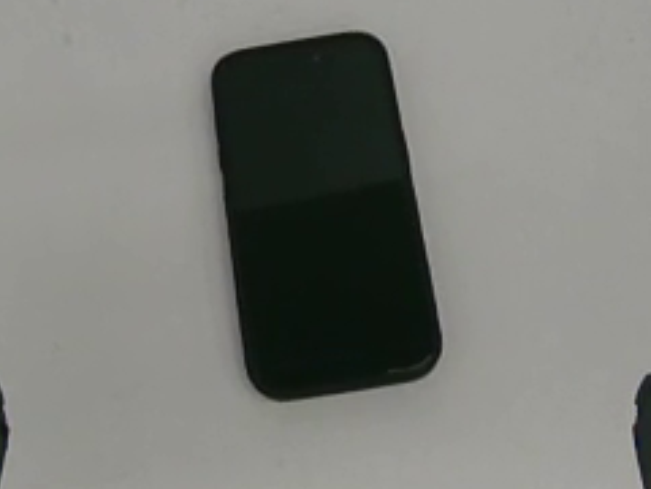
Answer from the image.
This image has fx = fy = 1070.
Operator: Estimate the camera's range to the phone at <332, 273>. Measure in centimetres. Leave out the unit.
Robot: 41.5
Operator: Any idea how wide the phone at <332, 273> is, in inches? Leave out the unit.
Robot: 3.0
